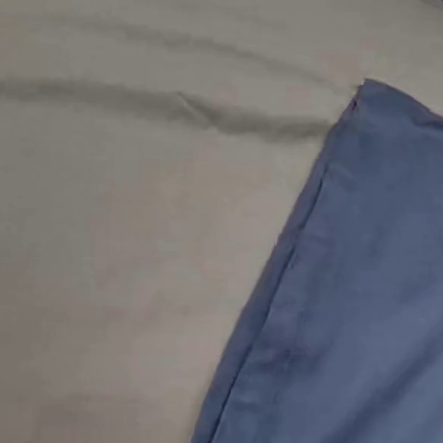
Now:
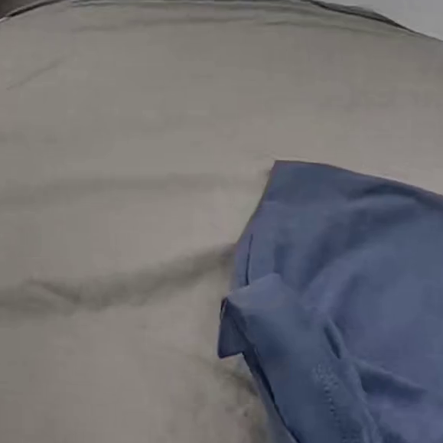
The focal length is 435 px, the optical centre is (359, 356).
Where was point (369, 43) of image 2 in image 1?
[433, 15]
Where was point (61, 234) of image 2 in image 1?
[196, 68]
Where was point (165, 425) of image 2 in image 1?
[287, 219]
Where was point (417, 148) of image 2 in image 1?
out of view
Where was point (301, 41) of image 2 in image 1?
out of view
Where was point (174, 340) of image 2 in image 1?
[294, 168]
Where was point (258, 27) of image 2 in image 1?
out of view
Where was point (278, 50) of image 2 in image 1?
out of view
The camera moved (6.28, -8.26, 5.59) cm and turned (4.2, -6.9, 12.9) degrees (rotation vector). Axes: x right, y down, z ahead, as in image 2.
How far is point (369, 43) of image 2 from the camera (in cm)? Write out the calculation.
Match in image 1: (433, 15)
Lens distortion: too large to triangulate
Depth by eye: about 68.3 cm
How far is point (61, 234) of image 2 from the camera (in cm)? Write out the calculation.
Match in image 1: (196, 68)
Lens distortion: too large to triangulate
Depth by eye: about 22.9 cm
